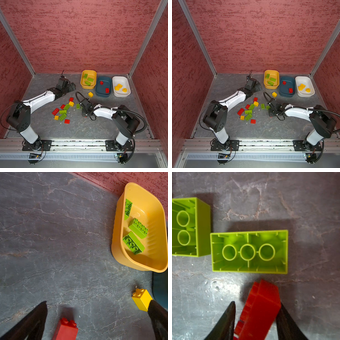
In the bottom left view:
left/right distance from the fingertips to the yellow tub located at column 117, row 246
(a) left by 5.0 cm
(b) right by 5.0 cm
(b)
how far ahead of the gripper tips is the yellow tub located at column 117, row 246 along its axis
(a) 2.5 cm
(b) 8.8 cm
(c) 4.7 cm
(d) 16.4 cm
(d)
